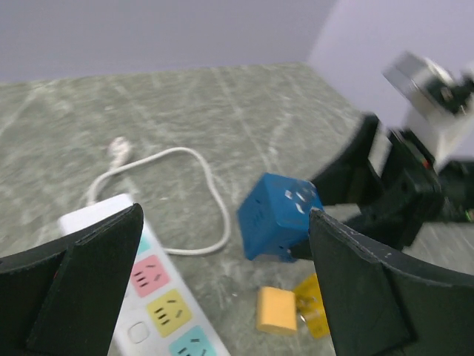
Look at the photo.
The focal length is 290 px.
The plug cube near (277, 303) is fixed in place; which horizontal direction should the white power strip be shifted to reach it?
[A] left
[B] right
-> [B]
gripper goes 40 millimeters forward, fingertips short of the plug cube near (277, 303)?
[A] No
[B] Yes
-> [A]
